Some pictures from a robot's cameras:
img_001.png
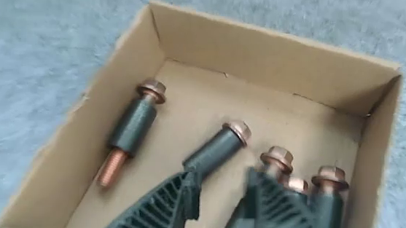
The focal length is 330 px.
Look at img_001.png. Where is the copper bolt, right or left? left
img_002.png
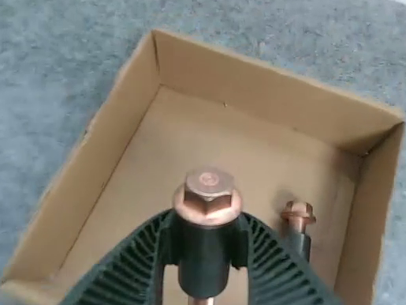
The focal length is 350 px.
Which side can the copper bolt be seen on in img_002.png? right
